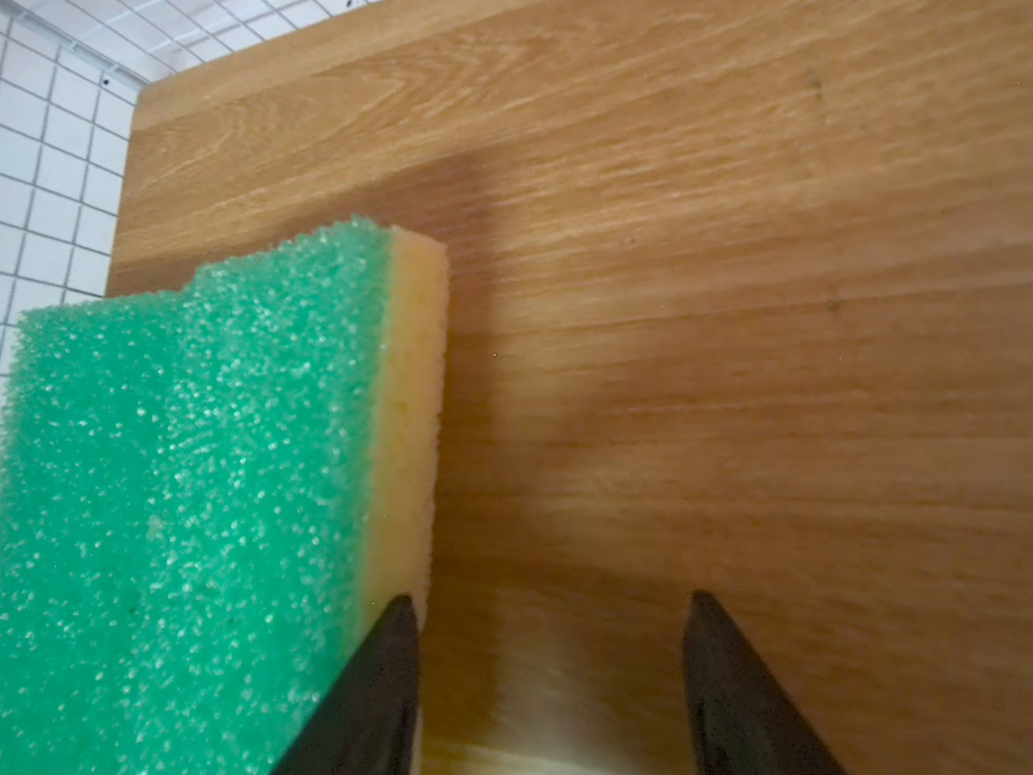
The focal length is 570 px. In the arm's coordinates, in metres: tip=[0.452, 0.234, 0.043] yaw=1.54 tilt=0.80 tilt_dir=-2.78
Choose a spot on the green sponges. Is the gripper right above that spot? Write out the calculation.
Green sponges: at (175, 499)
Where the gripper would land: (567, 614)
Gap right in the image ≈ -0.078 m
Gap up in the image ≈ 0.018 m
Image right, in the arm's axes = (cos(yaw), sin(yaw)) = (cos(1.54), sin(1.54)) = (0.031, 1.000)
Image up, in the arm's axes = (-sin(yaw), cos(yaw)) = (-1.000, 0.031)
Move = gap right × image right + gap up × image up = -0.078 × (0.031, 1.000) + 0.018 × (-1.000, 0.031) = (-0.020, -0.077) m
Goal = tip + move = (0.452, 0.234) + (-0.020, -0.077) = (0.432, 0.157) m
Length of the move = √((-0.020)² + (-0.077)²) = 0.080 m
Lined up (within 0.02 m)? 0.080 ≥ 0.02, so no
